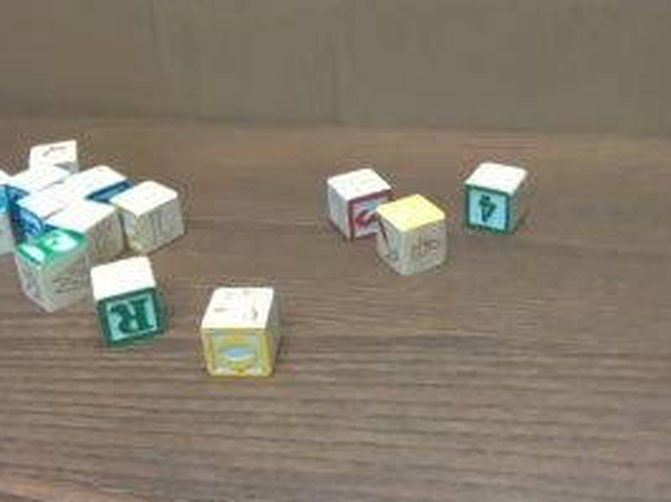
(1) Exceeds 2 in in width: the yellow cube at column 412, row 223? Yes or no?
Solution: no
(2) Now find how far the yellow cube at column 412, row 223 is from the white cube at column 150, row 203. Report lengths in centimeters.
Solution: ~15.8 cm
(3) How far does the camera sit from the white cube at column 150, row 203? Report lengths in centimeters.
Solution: ~48.4 cm
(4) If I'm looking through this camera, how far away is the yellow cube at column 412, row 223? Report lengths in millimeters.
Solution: ~444 mm
